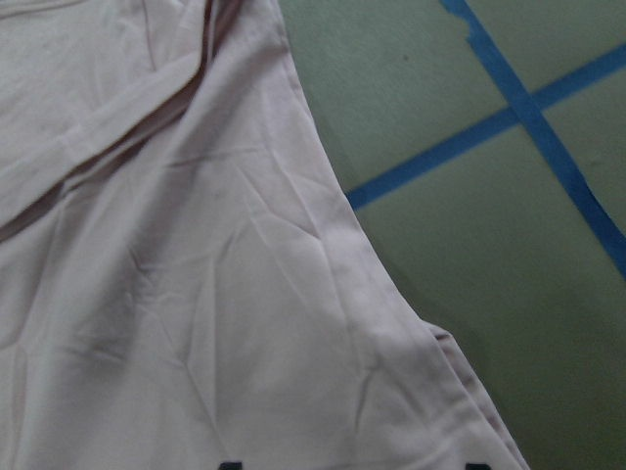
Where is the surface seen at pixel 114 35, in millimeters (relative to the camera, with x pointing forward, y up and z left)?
(253, 111, 112)

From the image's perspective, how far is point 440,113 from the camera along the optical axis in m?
0.216

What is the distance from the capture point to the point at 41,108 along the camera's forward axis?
256 mm

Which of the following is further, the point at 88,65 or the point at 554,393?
the point at 88,65

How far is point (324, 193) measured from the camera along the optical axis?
22.0 cm

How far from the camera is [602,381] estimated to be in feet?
0.606

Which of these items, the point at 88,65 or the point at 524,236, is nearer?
the point at 524,236

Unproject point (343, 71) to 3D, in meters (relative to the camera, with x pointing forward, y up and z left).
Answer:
(0.229, 0.082, -0.015)

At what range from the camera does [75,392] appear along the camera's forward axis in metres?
0.225

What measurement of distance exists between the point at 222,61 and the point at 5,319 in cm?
18.0

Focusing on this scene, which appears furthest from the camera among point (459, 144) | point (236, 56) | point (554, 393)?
point (236, 56)

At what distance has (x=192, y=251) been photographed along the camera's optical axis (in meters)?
0.217

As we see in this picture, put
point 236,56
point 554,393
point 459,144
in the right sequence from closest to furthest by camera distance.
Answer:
point 554,393
point 459,144
point 236,56

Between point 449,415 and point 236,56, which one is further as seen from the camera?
point 236,56

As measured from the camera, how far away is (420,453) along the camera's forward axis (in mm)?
191

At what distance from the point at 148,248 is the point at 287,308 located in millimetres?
77

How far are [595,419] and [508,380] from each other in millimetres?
36

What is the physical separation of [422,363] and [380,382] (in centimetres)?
2.0

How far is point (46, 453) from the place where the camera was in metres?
0.223

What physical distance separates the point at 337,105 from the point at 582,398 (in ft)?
0.556

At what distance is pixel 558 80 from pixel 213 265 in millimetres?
182

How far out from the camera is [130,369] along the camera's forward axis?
22.1 centimetres

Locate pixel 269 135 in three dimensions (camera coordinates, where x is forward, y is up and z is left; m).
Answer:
(0.230, 0.050, 0.023)
